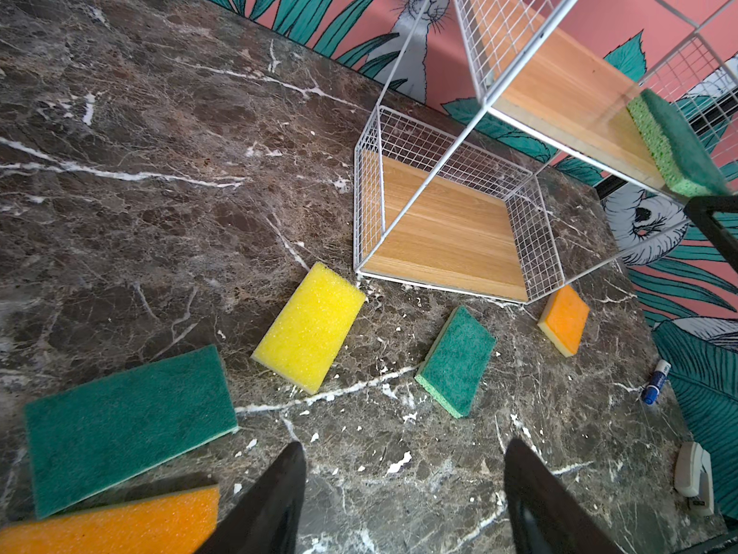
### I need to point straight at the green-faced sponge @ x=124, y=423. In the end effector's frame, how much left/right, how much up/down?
It's 20.0 cm left and 10.7 cm down.

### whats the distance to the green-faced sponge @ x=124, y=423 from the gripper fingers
I estimate 25.0 cm.

